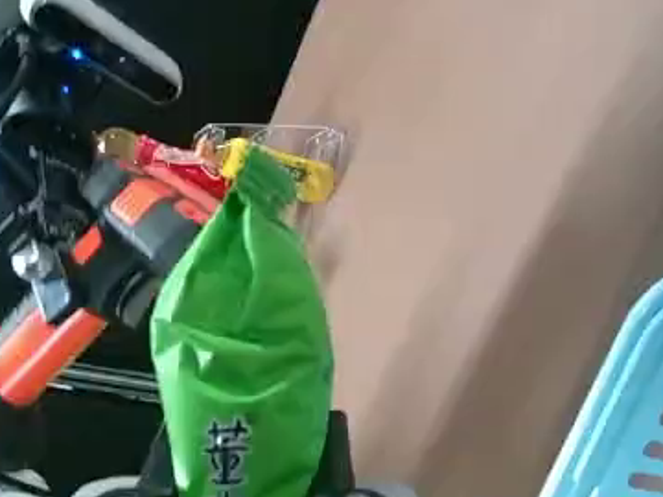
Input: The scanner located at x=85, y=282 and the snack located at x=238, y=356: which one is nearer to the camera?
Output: It's the snack.
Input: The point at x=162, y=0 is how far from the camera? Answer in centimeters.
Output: Maybe 125.5 cm.
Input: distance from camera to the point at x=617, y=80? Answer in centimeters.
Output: Depth: 65.9 cm.
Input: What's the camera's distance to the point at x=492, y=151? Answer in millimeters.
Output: About 798 mm from the camera.
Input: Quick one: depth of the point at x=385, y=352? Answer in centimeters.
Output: The depth is 89.4 cm.
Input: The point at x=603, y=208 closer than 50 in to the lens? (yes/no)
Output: yes
